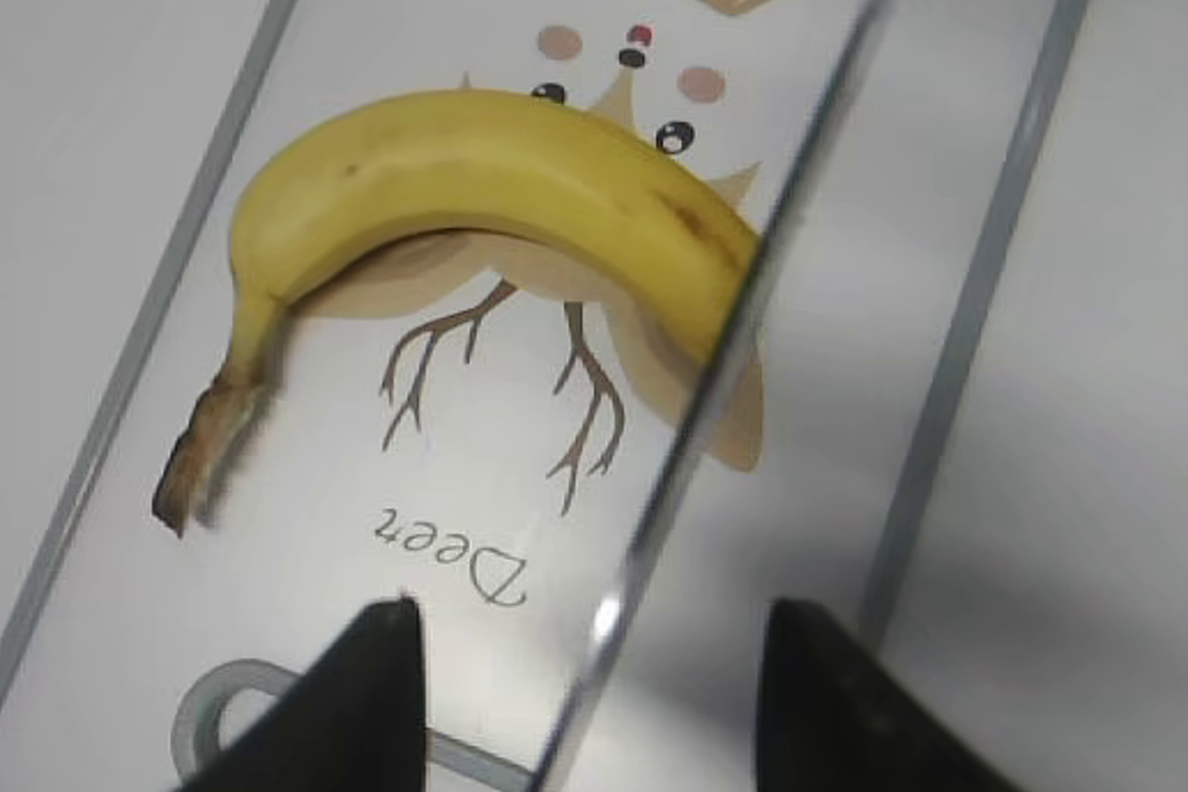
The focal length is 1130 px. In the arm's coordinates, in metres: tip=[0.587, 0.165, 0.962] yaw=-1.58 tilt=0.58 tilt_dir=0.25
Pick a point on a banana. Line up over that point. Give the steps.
Banana: pixel (498, 189)
Going straight down, the gripper lands at: (693, 638)
Gap right in the picture ≈ -0.046 m
Gap up in the picture ≈ 0.113 m
Picture right, in the arm's axes = (cos(yaw), sin(yaw)) = (cos(-1.58), sin(-1.58)) = (-0.009, -1.000)
Picture up, in the arm's axes = (-sin(yaw), cos(yaw)) = (1.000, -0.009)
Move = gap right × picture right + gap up × picture up = -0.046 × (-0.009, -1.000) + 0.113 × (1.000, -0.009) = (0.113, 0.045) m
Target = tip + move = (0.587, 0.165) + (0.113, 0.045) = (0.700, 0.210) m
Length of the move = √(0.113² + 0.045²) = 0.122 m
Already lined up (within 0.02 m)? 0.122 ≥ 0.02, so no
